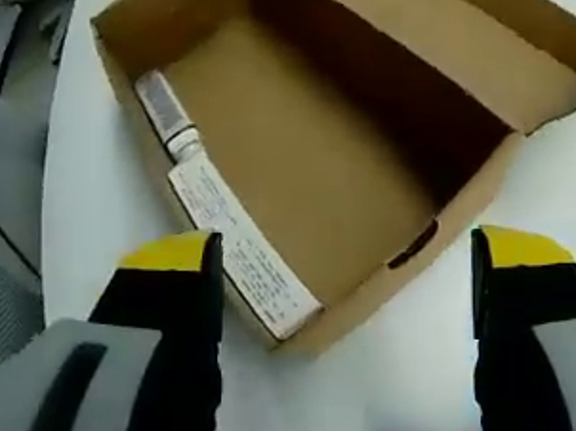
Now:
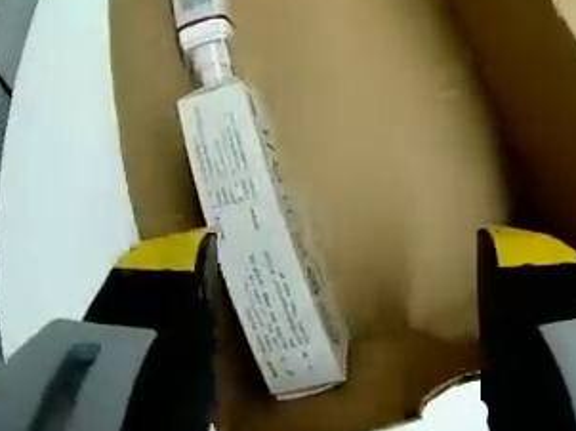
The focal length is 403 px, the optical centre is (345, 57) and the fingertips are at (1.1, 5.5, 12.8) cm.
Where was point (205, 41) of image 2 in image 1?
[186, 143]
